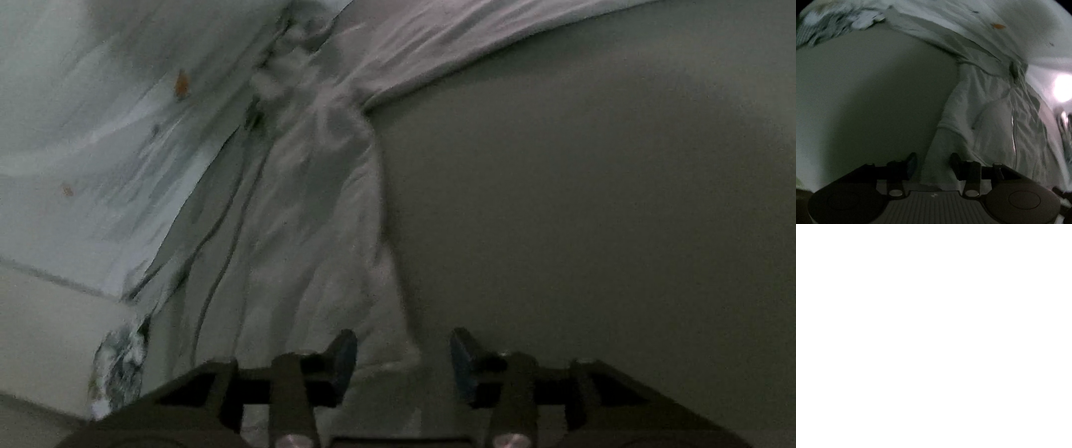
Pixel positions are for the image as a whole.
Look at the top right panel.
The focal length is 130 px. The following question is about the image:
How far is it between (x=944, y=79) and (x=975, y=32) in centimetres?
43.8

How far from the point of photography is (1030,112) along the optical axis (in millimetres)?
346

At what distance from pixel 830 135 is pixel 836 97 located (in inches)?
2.75

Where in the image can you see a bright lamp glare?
[1062,89]

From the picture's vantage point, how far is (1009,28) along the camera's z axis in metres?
0.39

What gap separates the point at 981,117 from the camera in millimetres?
237

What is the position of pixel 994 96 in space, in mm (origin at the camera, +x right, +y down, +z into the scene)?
(149, -71, 290)

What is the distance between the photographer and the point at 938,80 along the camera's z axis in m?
0.26

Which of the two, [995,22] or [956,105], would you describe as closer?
[956,105]

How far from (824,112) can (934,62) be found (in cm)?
25.8

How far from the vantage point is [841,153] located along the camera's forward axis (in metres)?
0.13

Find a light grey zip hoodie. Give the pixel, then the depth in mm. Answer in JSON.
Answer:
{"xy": [994, 112], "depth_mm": 253}

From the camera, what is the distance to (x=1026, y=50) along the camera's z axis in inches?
17.06

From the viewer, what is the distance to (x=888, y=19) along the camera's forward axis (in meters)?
0.37

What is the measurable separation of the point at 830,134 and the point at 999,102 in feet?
1.12

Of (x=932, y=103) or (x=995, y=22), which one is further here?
(x=995, y=22)

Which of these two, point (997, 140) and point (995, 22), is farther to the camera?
point (995, 22)

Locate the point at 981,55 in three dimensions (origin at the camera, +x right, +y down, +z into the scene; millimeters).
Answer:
(163, -239, 380)

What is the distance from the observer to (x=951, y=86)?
266 mm
